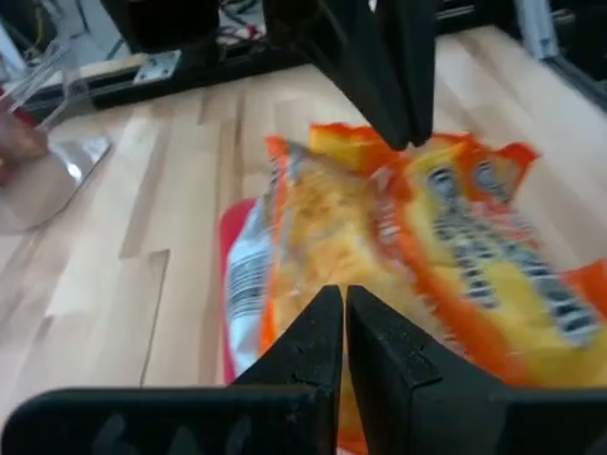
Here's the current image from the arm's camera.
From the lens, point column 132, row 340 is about 10.2 inches away.
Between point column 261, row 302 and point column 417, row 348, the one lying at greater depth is point column 261, row 302.
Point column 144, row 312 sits 10.8 inches from the camera.
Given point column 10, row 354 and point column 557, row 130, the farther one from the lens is point column 557, row 130.
